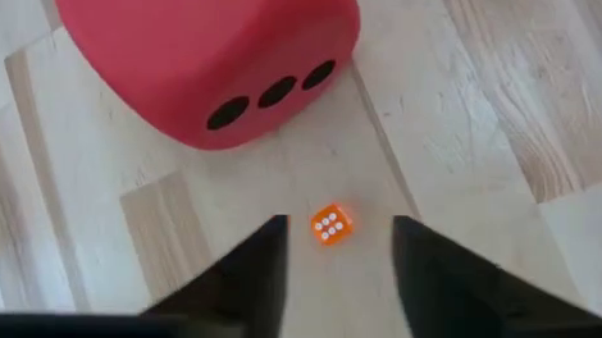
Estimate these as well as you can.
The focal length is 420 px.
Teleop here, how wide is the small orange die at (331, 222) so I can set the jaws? about 0.6 in
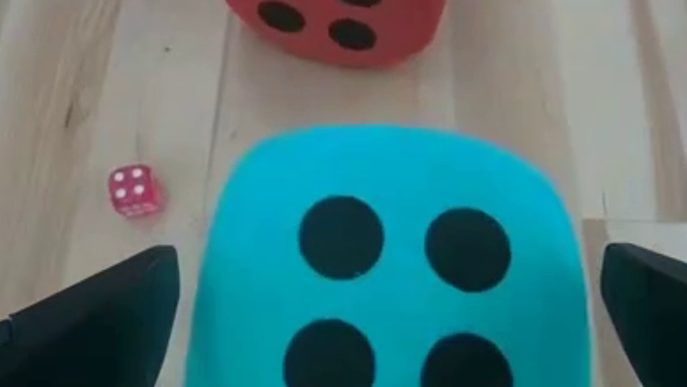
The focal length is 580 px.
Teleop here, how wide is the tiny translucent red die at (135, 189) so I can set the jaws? about 0.6 in
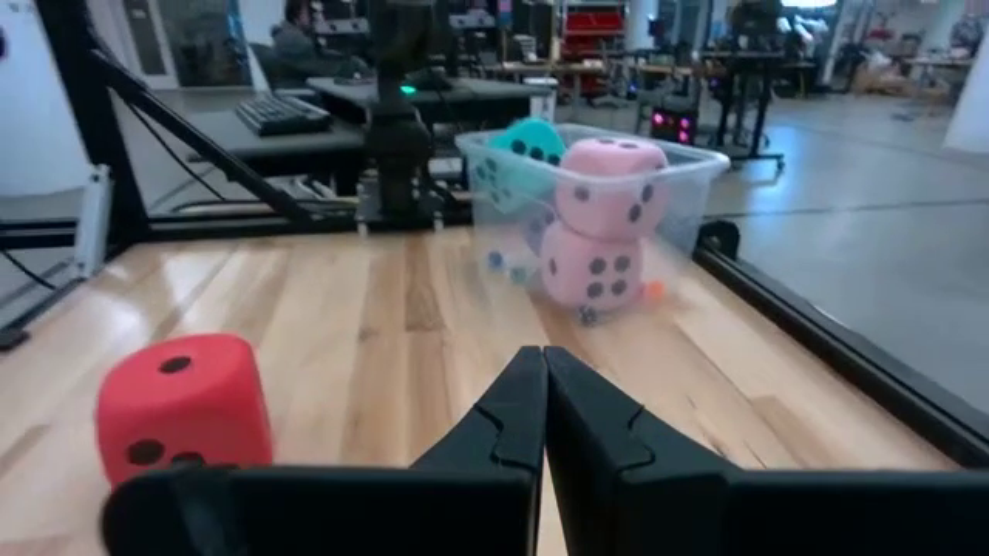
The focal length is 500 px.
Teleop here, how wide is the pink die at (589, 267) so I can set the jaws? about 2.8 in
